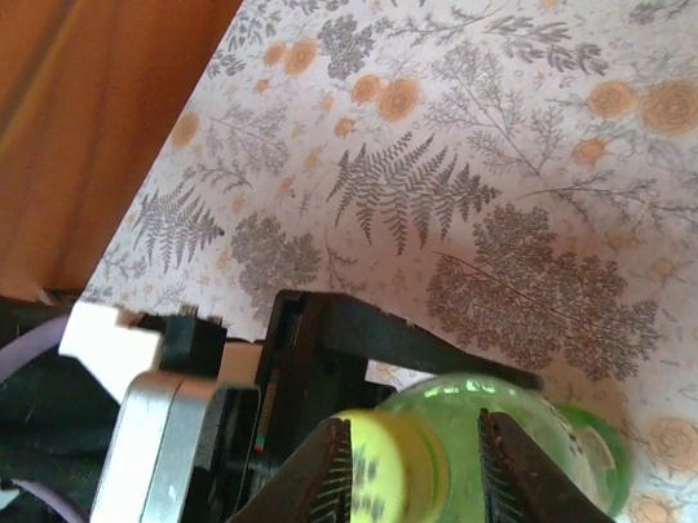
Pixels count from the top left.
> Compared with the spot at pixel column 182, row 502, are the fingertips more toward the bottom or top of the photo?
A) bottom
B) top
B)
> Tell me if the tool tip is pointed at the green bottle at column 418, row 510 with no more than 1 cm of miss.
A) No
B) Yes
A)
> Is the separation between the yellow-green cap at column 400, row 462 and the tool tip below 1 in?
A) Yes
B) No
A)
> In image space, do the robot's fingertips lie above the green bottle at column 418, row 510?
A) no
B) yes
B)
